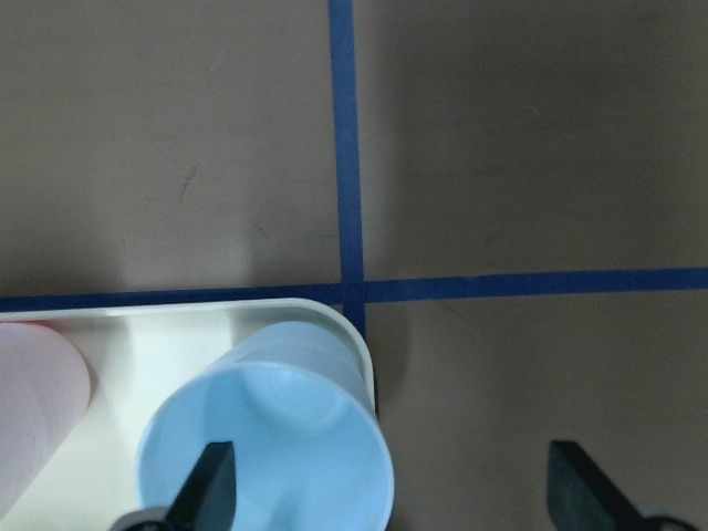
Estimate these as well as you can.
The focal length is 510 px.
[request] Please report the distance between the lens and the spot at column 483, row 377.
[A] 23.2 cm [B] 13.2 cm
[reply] A
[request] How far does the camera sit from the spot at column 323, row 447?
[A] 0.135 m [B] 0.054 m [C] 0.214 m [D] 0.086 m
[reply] C
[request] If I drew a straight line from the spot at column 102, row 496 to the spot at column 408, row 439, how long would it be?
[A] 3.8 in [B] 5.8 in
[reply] B
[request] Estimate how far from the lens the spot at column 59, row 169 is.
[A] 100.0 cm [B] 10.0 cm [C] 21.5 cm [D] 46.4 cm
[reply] C
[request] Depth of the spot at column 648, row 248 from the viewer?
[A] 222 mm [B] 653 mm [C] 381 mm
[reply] A
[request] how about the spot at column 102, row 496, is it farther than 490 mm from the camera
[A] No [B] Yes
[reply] A
